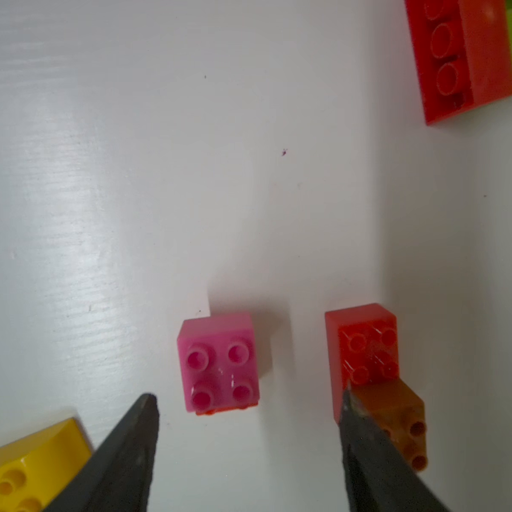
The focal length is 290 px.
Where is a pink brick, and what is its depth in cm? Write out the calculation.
Position in the image: (219, 361)
Endpoints: (180, 369), (256, 358)
Size in pixels = √((256 − 180)² + (369 − 358)²) = 77 px
Physical size ≈ 3.1 cm
Distance = focal length × physical size / size in pixels = 290 × 3.1 / 77 = 11.7 cm
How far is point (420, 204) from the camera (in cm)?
15.5
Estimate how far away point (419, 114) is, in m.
0.148
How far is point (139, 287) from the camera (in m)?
0.145
